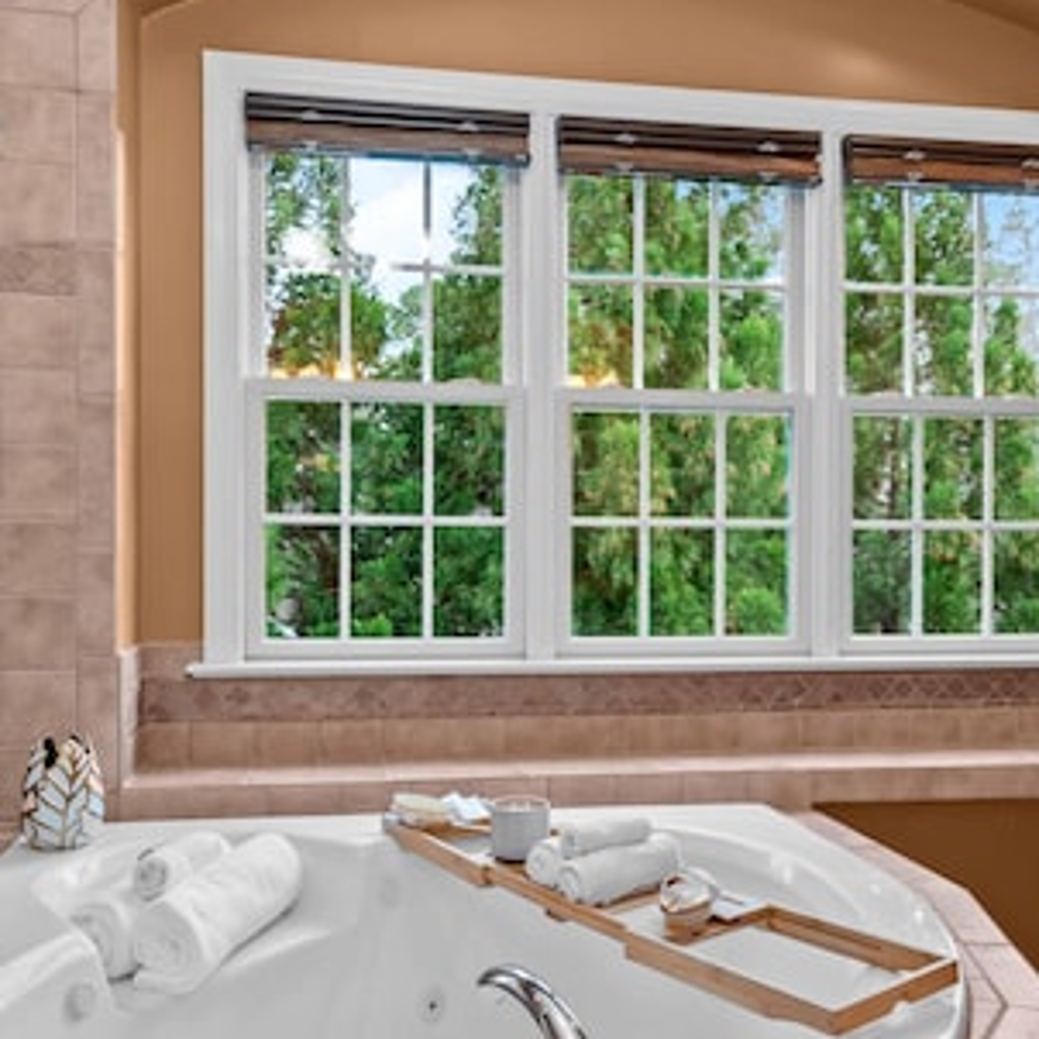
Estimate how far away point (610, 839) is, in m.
2.027
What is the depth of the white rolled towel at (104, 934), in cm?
175.7
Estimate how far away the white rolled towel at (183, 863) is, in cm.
197.1
